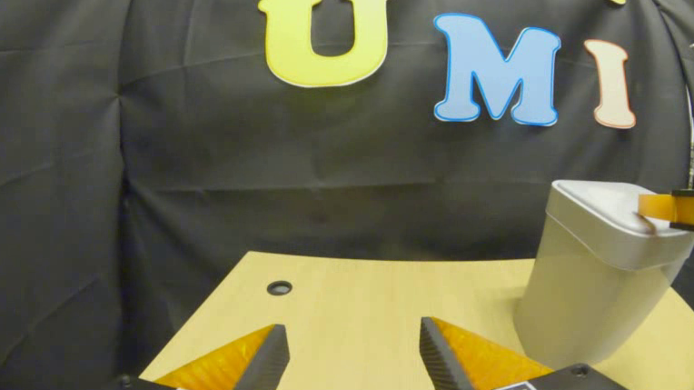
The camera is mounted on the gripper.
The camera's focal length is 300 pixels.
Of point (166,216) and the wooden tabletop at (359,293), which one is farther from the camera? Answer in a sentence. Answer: Depth comparison of the wooden tabletop at (359,293) and point (166,216): the farther is point (166,216).
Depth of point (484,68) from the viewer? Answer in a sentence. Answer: The distance from the camera to point (484,68) is 62.9 cm.
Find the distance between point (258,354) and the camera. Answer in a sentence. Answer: The camera sees point (258,354) at a depth of 10.8 cm.
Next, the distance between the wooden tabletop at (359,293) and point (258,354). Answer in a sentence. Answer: The distance from the wooden tabletop at (359,293) to point (258,354) is 52.8 cm.
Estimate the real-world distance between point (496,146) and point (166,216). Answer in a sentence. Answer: A straight line from point (496,146) to point (166,216) would be 102.7 cm long.
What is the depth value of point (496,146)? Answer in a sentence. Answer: The z-distance from the camera to point (496,146) is 68.6 cm.
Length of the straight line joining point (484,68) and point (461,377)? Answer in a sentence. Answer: A straight line from point (484,68) to point (461,377) would be 77.6 cm long.
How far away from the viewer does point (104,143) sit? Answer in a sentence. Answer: Point (104,143) has a depth from the camera of 69.0 cm.
